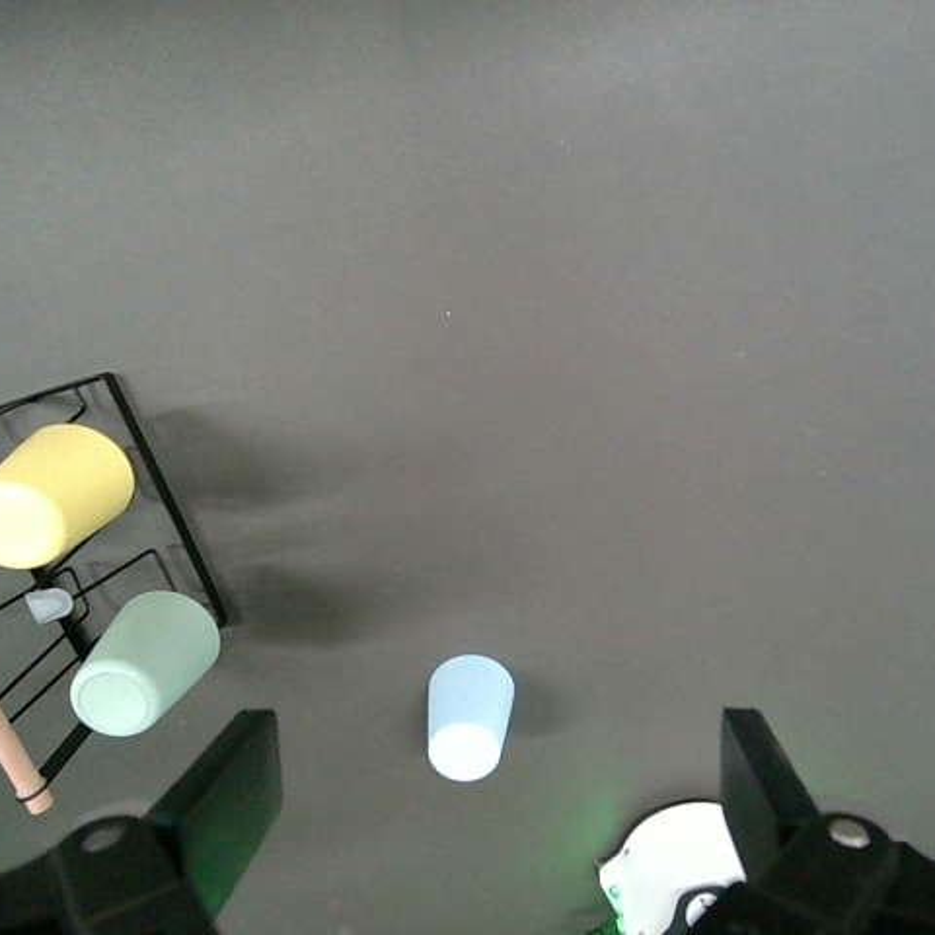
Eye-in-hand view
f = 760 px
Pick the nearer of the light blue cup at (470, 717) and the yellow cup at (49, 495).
the yellow cup

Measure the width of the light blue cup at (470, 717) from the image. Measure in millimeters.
71 mm

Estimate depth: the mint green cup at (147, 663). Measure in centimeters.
48.6 cm

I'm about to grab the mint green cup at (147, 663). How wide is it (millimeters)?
68 mm

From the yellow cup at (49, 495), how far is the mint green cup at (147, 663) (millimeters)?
123 mm

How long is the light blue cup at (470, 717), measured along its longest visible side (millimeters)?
105 mm

